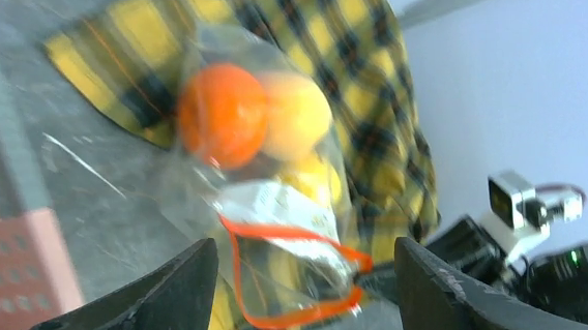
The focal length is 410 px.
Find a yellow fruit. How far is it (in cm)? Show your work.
Pixel: (299, 119)
Edge pixels: (293, 72), (298, 159)
Apparent size = sqrt((298 - 293)^2 + (159 - 72)^2) = 87 px
Actual size ≈ 7.8 cm
Depth = focal length * actual size / apparent size = 410 * 7.8 / 87 = 36.8 cm
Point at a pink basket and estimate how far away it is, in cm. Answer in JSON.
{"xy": [24, 274], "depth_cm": 18.6}
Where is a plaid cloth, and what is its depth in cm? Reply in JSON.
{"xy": [314, 2], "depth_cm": 63.6}
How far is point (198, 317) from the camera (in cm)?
11.9
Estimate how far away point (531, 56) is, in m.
0.82
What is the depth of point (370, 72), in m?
0.72
